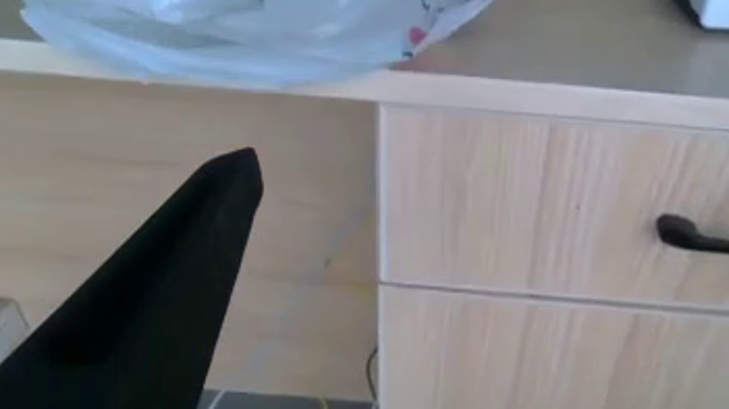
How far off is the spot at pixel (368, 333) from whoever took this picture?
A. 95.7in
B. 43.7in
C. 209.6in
B.
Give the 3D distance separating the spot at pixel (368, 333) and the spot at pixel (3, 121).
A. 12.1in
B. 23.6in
B.
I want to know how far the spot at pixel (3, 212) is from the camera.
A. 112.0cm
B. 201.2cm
A.
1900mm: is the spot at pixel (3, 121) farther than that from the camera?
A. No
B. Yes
A.
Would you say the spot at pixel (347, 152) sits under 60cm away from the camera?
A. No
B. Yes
A.
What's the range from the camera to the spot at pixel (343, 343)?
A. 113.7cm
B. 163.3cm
A.
